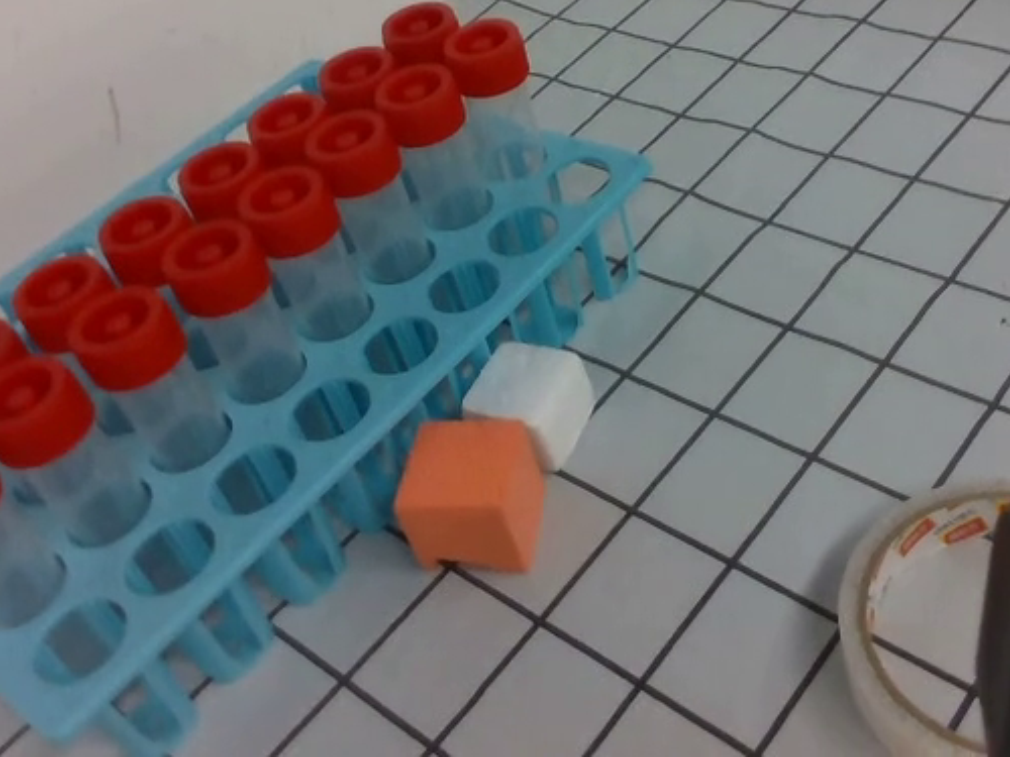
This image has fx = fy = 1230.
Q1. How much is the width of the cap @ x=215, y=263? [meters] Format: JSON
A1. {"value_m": 0.03}

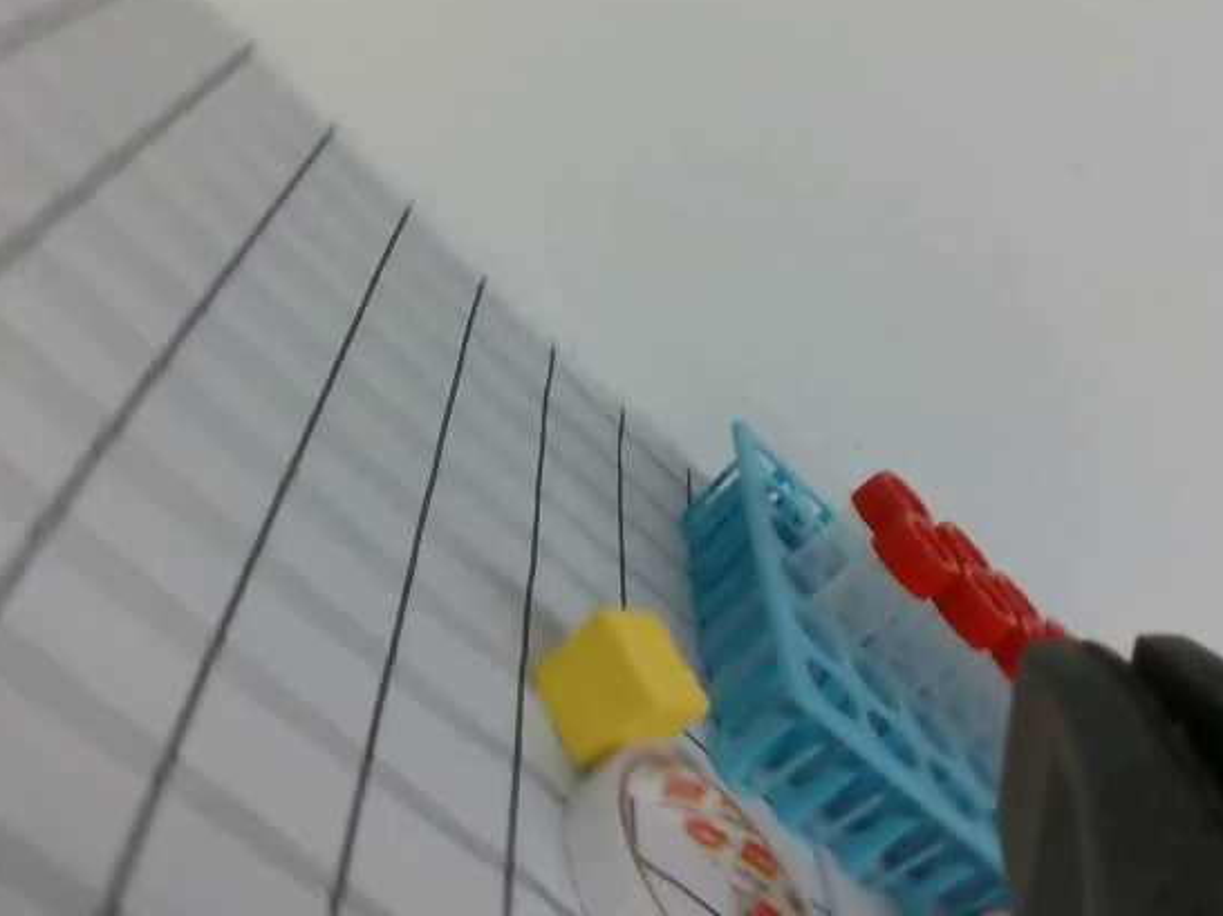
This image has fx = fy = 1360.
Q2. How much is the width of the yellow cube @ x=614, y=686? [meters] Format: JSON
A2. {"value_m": 0.05}

